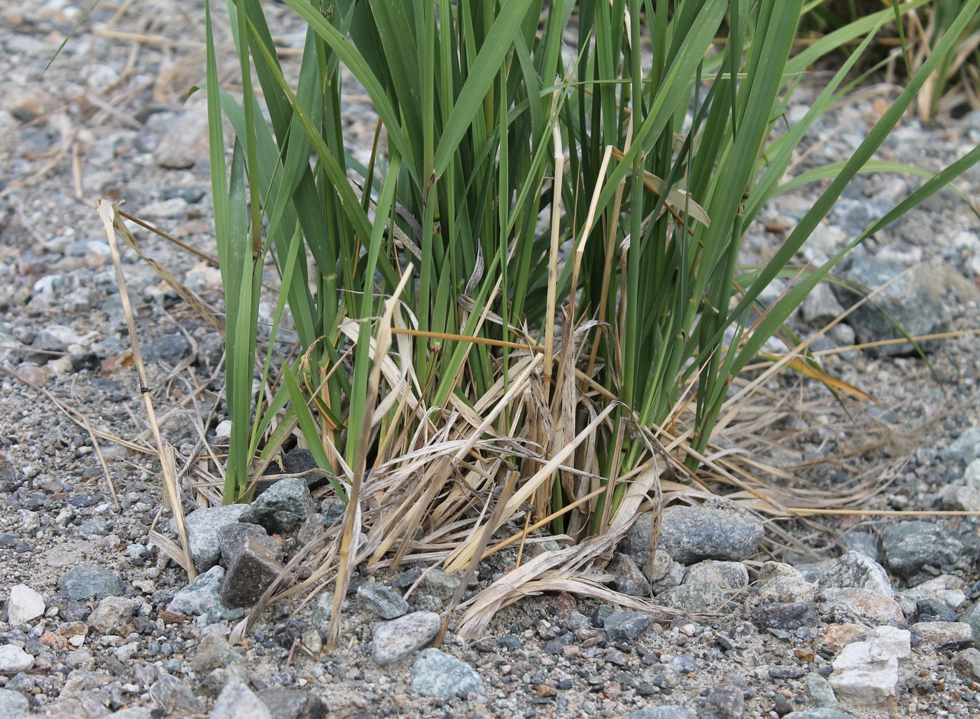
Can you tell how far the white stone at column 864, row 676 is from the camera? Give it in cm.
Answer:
That's 60.1 cm.
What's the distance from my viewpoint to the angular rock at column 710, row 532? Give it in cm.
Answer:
The camera is 69.6 cm from the angular rock at column 710, row 532.
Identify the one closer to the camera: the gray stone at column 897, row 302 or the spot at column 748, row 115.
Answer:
Pretty sure it's the spot at column 748, row 115.
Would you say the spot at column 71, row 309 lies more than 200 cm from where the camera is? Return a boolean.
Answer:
False
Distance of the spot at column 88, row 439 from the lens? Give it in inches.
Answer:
The depth is 29.6 in.
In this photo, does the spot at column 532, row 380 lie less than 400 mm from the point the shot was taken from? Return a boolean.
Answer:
False
